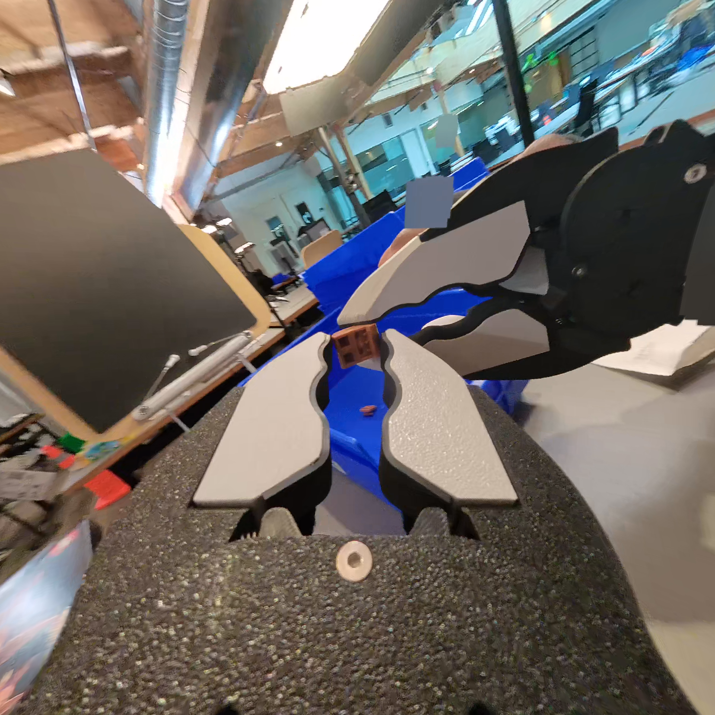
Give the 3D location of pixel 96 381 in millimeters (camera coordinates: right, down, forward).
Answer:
(-366, 33, 421)

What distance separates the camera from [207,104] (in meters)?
3.484

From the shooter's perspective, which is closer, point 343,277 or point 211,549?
point 211,549

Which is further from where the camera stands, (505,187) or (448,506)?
(505,187)

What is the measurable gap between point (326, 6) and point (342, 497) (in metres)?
0.713

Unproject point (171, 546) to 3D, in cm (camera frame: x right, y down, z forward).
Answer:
(-3.4, 3.5, 5.5)

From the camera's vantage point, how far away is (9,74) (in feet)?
8.870

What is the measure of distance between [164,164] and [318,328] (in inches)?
192.02

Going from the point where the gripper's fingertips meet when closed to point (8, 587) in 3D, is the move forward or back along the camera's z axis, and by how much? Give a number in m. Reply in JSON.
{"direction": "forward", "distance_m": 0.226}

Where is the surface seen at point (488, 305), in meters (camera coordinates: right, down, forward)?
(0.062, -0.024, 0.142)

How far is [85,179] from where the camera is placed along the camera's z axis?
498 mm

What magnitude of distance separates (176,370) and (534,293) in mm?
499

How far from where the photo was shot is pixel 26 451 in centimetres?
385.5

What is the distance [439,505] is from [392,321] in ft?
1.291

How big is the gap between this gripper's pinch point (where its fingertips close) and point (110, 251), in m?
0.531

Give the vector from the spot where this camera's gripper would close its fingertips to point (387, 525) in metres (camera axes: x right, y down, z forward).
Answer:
(0.028, 0.167, 0.137)

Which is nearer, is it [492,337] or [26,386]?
[492,337]

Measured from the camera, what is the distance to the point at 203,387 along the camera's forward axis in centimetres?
155.6

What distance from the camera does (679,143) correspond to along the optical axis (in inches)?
3.91

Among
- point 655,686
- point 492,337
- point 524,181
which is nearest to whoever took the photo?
point 655,686

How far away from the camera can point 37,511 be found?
3231 millimetres

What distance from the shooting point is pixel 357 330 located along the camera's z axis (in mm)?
137

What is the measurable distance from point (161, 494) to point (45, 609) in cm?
42.1

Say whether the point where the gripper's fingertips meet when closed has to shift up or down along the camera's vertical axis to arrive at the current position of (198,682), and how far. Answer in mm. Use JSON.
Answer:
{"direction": "down", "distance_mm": 51}

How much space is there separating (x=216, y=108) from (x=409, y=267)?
181.84 inches

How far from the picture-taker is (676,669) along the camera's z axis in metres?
0.147

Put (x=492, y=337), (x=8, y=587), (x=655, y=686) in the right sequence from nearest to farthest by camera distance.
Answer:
1. (x=655, y=686)
2. (x=492, y=337)
3. (x=8, y=587)
